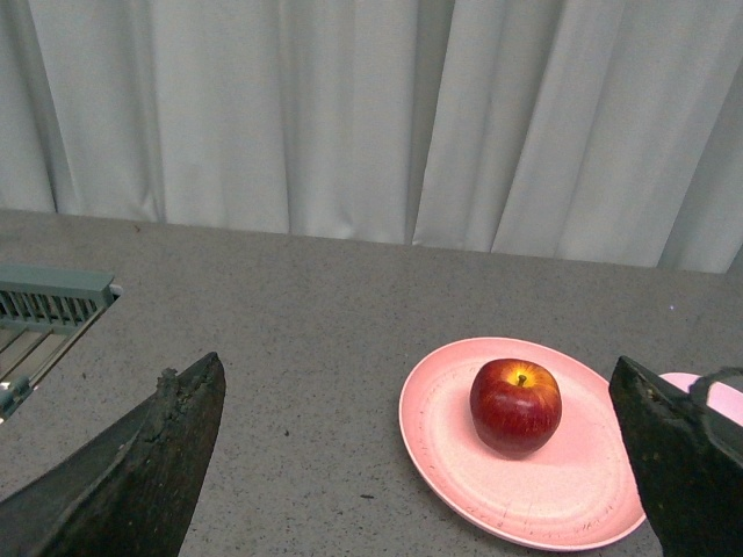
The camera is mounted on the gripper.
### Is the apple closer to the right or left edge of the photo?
right

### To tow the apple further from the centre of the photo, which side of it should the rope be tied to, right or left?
right

